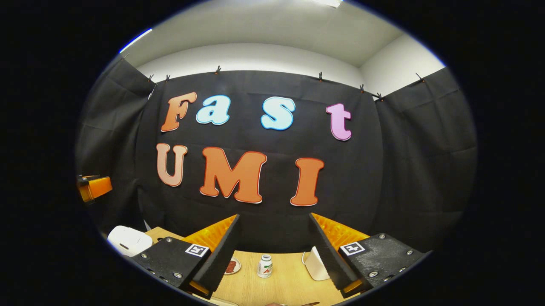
What is the distance between the surface at x=248, y=148 and the surface at x=269, y=241, measured point to point?
643 millimetres.
Depth reading at the surface at x=161, y=168?
676 millimetres.
What distance separates the surface at x=181, y=228 from the camera?
667 millimetres.
